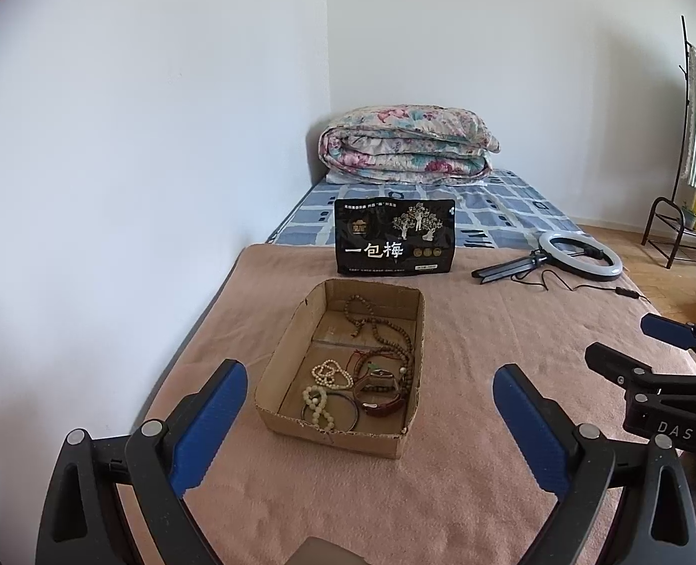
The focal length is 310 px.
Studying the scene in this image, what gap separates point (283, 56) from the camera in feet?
2.562

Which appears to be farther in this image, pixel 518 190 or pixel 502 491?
pixel 518 190

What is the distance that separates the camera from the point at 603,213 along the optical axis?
1521mm

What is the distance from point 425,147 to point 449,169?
0.136 metres

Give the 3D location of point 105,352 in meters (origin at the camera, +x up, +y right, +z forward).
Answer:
(-0.092, -0.319, 0.305)

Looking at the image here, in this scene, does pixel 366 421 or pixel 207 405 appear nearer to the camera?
pixel 207 405

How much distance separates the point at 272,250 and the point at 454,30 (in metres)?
1.504

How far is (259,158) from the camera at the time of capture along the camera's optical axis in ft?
2.458

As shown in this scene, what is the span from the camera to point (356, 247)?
58.4 centimetres

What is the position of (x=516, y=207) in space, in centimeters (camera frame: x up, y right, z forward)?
(27.4, 61.0, 98.3)

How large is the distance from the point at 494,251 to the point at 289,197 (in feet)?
2.221

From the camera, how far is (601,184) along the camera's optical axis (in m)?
1.424

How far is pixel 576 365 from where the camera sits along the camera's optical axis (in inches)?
14.51

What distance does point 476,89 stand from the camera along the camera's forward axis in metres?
1.310

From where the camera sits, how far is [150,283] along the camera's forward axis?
403 mm

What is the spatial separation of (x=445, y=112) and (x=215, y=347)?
3.750 ft

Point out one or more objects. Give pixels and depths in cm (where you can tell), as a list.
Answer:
- brown watch [383, 404]: 33.9 cm
- thin bangle [348, 412]
- shallow cardboard box [286, 347]: 39.4 cm
- brown bead necklace [380, 332]
- folded tripod [579, 255]
- black snack bag [395, 236]: 58.1 cm

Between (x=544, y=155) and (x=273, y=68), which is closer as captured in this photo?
(x=273, y=68)
